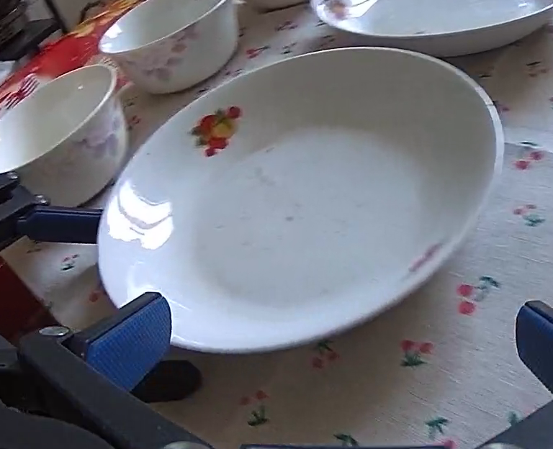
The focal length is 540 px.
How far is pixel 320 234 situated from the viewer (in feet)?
0.759

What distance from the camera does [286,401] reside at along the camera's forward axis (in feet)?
0.604

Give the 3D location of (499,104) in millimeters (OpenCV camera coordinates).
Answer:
(113, -60, 252)

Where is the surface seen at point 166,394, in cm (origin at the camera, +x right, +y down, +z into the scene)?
(-4.3, 6.5, 19.6)

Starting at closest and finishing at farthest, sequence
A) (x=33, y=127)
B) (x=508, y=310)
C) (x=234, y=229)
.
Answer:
(x=508, y=310) < (x=234, y=229) < (x=33, y=127)

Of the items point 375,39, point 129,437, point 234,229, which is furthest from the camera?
point 375,39

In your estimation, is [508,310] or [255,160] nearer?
[508,310]

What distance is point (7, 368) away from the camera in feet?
0.280

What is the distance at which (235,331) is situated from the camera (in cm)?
19.5

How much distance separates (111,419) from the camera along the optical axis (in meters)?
0.070

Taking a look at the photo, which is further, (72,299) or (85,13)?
(85,13)

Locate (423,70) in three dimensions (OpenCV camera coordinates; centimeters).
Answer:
(6.9, -7.3, 24.0)

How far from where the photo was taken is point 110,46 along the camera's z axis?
1.224 ft

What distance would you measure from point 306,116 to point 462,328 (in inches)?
5.80

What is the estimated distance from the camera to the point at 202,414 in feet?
0.629

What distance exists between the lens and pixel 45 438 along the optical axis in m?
0.062

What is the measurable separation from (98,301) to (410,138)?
0.558 ft

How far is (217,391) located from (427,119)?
150mm

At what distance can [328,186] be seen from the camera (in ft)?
0.813

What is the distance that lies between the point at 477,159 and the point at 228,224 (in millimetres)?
119

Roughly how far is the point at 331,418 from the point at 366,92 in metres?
0.164

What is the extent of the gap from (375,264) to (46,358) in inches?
5.91
